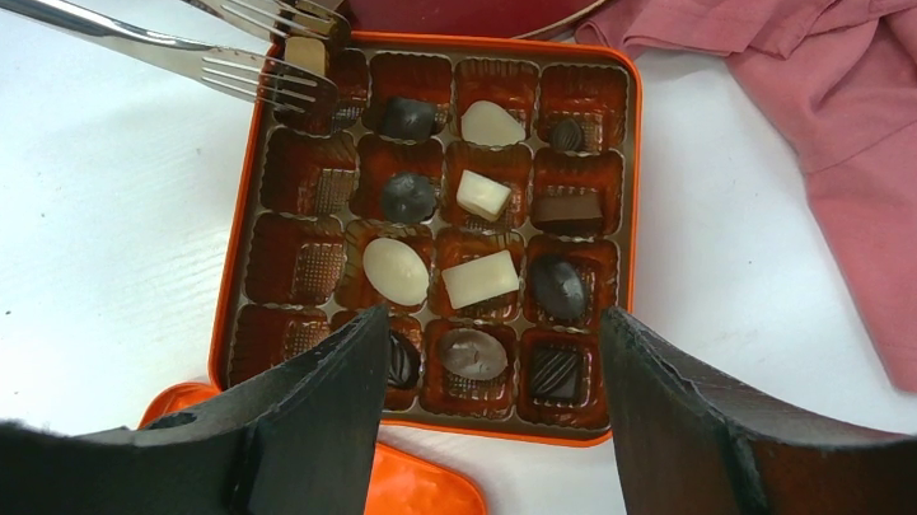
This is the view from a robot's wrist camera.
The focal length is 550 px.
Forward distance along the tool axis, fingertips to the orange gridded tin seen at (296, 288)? 8.8 cm.
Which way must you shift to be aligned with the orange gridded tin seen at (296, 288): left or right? Left.
